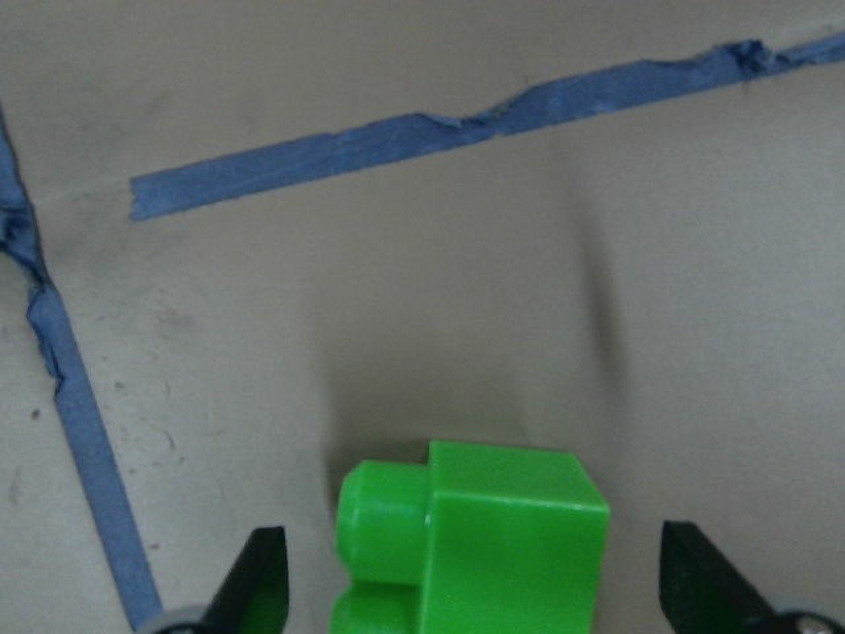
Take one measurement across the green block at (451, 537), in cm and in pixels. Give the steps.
Real size ≈ 5.8 cm
Edges: (337, 537), (604, 537)
Size in the image = 604 − 337 = 267 px
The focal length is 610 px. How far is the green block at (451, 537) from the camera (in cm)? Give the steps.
Distance from the camera = focal length × real size / size in the image = 610 × 5.8 / 267 = 13.3 cm
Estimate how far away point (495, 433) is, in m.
0.159
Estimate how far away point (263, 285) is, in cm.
15.1
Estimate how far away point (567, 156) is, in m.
0.148
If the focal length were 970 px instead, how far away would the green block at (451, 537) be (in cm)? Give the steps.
Distance from the camera = focal length × real size / size in the image = 970 × 5.8 / 267 = 21.1 cm
